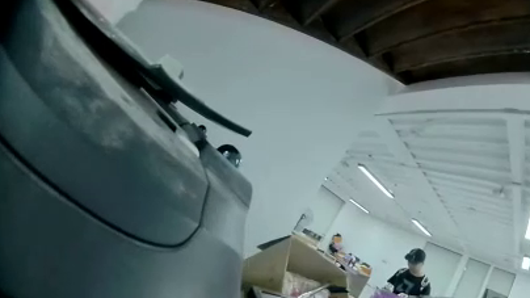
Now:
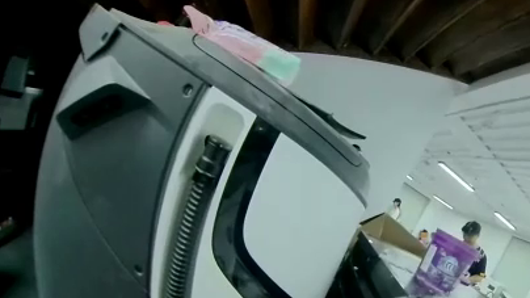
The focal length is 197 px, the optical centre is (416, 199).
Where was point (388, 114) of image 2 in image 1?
[307, 103]
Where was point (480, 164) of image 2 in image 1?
[402, 171]
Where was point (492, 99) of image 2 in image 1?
[429, 105]
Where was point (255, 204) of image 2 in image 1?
out of view
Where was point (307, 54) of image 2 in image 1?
[221, 8]
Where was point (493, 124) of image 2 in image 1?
[423, 132]
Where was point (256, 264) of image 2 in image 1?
out of view
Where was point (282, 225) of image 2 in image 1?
out of view
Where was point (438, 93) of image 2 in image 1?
[371, 88]
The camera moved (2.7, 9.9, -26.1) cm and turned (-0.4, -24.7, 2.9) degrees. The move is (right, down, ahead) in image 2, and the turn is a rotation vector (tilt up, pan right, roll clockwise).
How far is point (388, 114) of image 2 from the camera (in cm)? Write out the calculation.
Match in image 1: (307, 103)
Lens distortion: too large to triangulate
Depth by eye: about 160.8 cm
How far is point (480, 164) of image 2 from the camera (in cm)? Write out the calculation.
Match in image 1: (402, 171)
Lens distortion: small
Corrected for the turn = (402, 171) rotated by (0.4, 24.7, -2.9) degrees = (489, 166)
Parallax in x = 489 - 480 = 9 px, too small to triangulate
Depth by eye: about 360.7 cm
